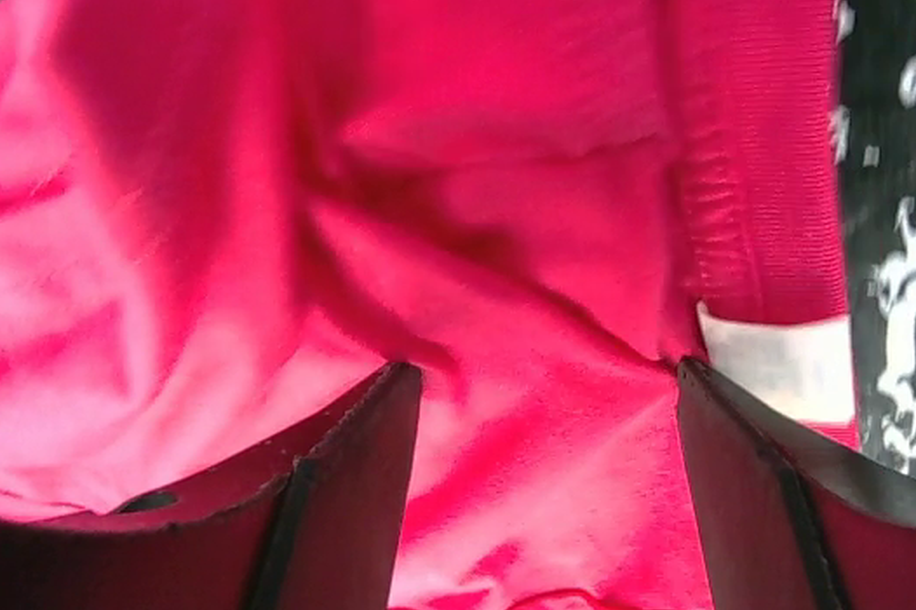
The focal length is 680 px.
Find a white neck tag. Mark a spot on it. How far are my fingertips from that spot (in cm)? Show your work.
Where the fingertips would meet: at (544, 375), depth ~ 14.9 cm
White neck tag: at (781, 366), depth ~ 13.5 cm
Forward = object depth - fingertip depth = 13.5 - 14.9 = -1.4 cm
Right of the fingertips ~ 4.7 cm
Down from the fingertips ~ -0.3 cm
Straight-line distance = sqrt(forward**2 + right**2 + down**2) = sqrt((-1.4)**2 + 4.7**2 + (-0.3)**2) = 4.9 cm
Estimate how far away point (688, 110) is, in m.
0.115
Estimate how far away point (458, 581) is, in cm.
18.6
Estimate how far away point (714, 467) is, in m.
0.116
